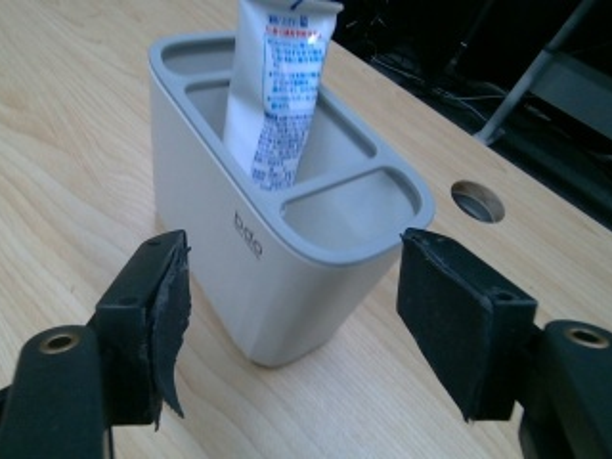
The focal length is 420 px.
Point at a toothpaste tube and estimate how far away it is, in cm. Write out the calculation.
Position in the image: (285, 27)
Edge pixels: (231, 87), (316, 98)
Size in the image = sqrt((316 - 231)^2 + (98 - 87)^2) = 86 px
Actual size: about 4.0 cm
Depth = focal length * actual size / size in the image = 420 * 4.0 / 86 = 19.5 cm
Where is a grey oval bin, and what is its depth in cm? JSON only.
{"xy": [297, 245], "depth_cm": 14.8}
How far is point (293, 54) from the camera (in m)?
0.183
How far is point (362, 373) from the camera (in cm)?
24.1
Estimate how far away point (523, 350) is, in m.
0.068
